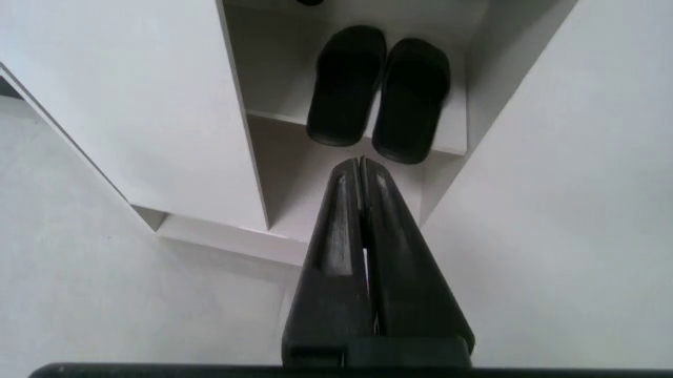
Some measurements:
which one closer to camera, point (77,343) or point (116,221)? Point (77,343).
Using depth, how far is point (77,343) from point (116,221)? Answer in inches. 9.4 in.
